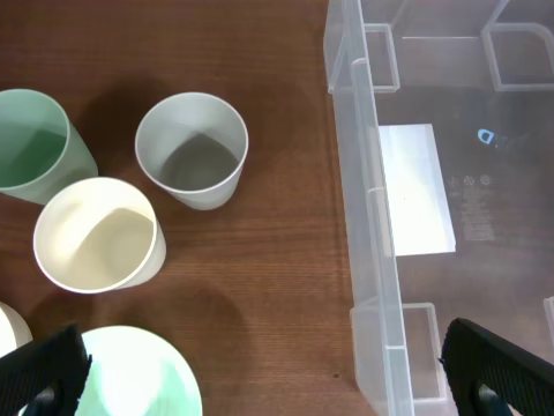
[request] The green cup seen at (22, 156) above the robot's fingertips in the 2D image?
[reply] Yes.
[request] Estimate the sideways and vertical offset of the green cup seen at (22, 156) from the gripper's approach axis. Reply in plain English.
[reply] Aligning the claw with the green cup seen at (22, 156) in the gripper's own frame takes 20.5 centimeters left and 2.5 centimeters down.
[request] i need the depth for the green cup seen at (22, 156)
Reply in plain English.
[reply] The distance from the camera to the green cup seen at (22, 156) comes out to 30.9 centimeters.
